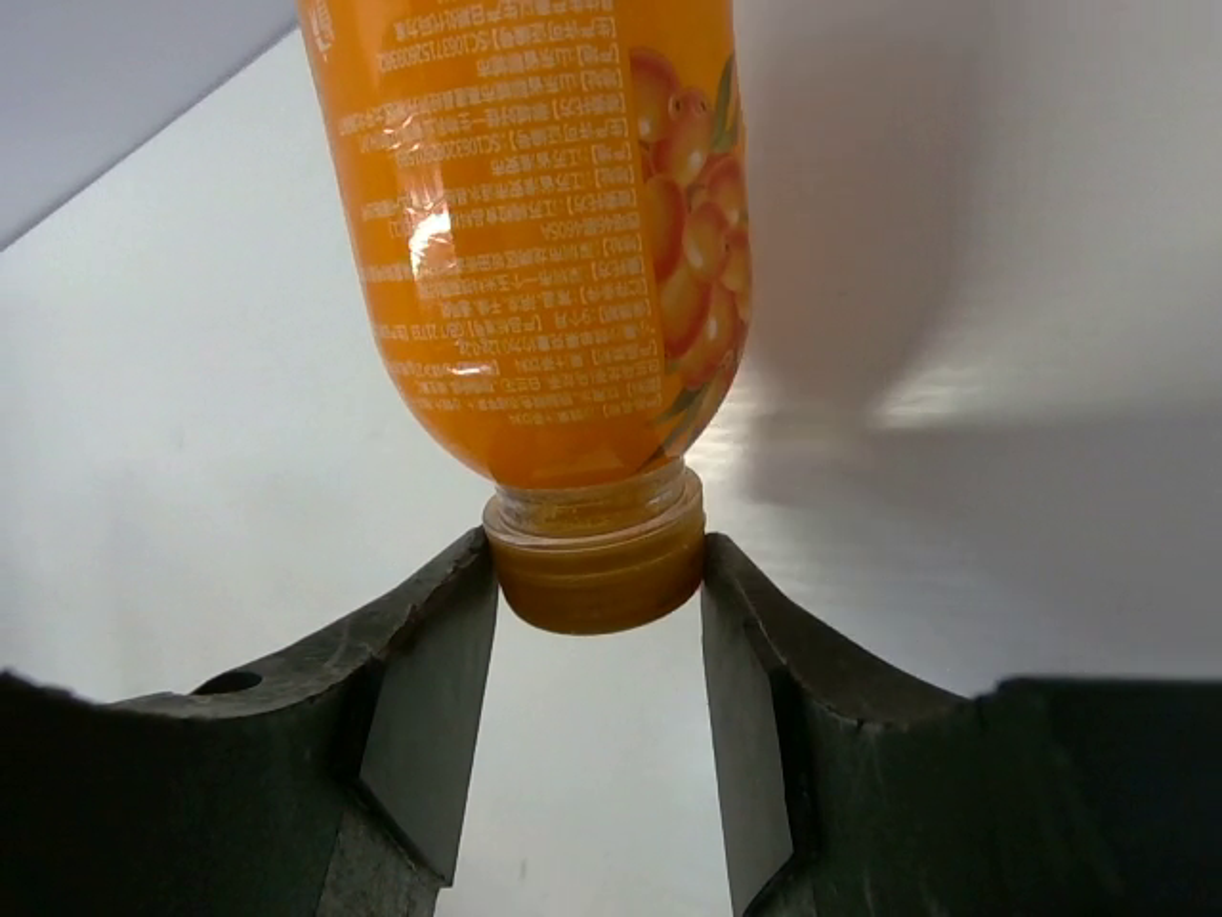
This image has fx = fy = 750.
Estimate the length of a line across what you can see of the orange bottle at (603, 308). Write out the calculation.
Physical size ≈ 5.5 cm
Endpoints: (371, 320), (748, 302)
Size in the image = √((748 - 371)² + (320 - 302)²) = 377 px
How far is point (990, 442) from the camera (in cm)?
14.0
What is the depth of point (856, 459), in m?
0.16
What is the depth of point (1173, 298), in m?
0.12
